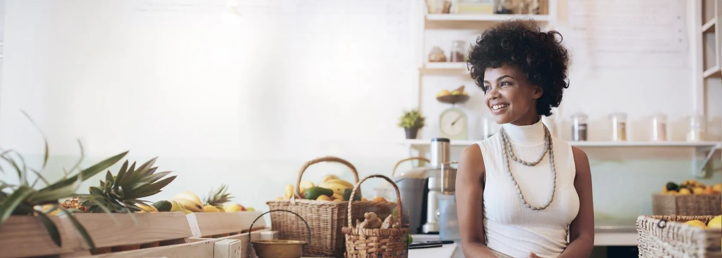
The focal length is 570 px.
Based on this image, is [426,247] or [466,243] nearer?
[466,243]

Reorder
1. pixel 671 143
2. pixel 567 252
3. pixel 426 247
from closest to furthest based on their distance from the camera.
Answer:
1. pixel 567 252
2. pixel 426 247
3. pixel 671 143

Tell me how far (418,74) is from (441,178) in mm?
1357

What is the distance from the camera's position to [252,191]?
374cm

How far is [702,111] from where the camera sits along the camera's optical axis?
3.48 metres

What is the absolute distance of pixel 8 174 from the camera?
383 cm

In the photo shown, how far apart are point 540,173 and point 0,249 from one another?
1.21 m

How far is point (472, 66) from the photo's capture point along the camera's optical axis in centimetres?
173

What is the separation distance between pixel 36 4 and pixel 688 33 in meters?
4.22

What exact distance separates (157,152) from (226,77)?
0.67m

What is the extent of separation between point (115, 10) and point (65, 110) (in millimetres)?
755

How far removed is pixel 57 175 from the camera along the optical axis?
3881 mm

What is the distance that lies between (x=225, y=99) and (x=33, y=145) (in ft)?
4.38

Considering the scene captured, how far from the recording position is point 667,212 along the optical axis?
10.6 feet

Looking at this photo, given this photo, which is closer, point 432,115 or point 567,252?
point 567,252

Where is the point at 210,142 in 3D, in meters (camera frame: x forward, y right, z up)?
(3.78, -0.99, -0.09)

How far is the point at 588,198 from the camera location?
1549 millimetres

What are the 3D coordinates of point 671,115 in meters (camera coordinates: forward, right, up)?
(3.53, 1.91, 0.09)

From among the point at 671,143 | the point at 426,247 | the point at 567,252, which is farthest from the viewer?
the point at 671,143

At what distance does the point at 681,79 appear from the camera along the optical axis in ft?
11.6

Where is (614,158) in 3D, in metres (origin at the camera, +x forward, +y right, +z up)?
(3.55, 1.57, -0.18)

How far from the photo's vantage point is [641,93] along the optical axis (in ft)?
11.7

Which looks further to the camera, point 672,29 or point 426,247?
point 672,29
